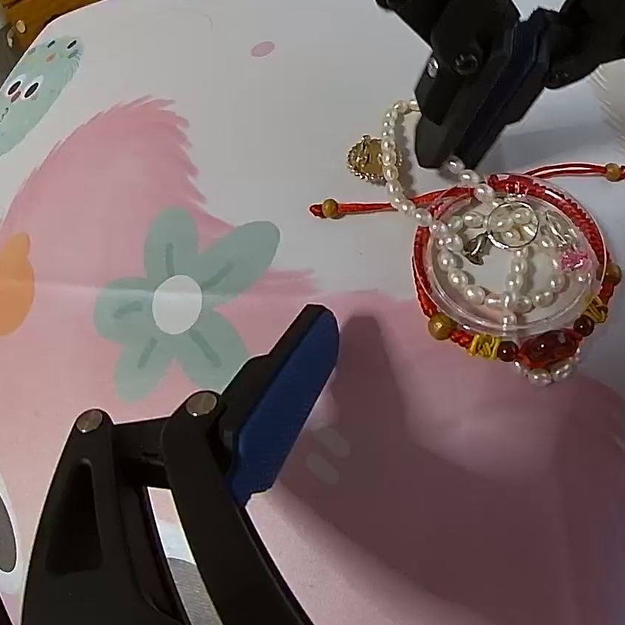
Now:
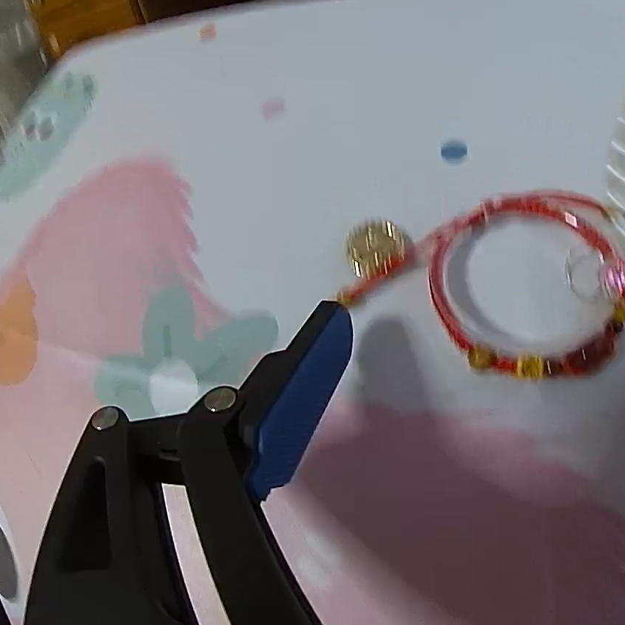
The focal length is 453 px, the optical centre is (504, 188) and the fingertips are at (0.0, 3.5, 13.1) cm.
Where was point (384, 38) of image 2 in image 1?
out of view
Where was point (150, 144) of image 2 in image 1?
[142, 90]
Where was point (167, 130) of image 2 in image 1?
[159, 76]
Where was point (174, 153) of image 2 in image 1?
[168, 95]
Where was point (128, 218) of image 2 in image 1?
[124, 157]
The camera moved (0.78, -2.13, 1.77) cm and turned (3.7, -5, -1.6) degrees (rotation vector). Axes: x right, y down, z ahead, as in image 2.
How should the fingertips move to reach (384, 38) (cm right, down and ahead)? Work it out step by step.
In image 1: out of view, so can't triangulate
Depth ≈ 22.6 cm
Right of the camera ≈ -6.4 cm
Down from the camera ≈ -8.0 cm
From the fingertips = (right, down, depth) - fingertips = (-6.4, -8.0, 22.6) - (0.0, 3.5, 13.1) = (-6.4, -11.5, 9.5) cm
Between the fingers? no
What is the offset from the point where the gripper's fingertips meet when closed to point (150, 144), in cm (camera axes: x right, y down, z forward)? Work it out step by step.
In image 1: (142, 90)
Lens distortion: too large to triangulate
Depth ≈ 16.9 cm
Right of the camera ≈ -17.2 cm
Down from the camera ≈ -2.1 cm
From the fingertips = (right, down, depth) - fingertips = (-17.2, -2.1, 16.9) - (0.0, 3.5, 13.1) = (-17.2, -5.6, 3.8) cm
Between the fingers? no
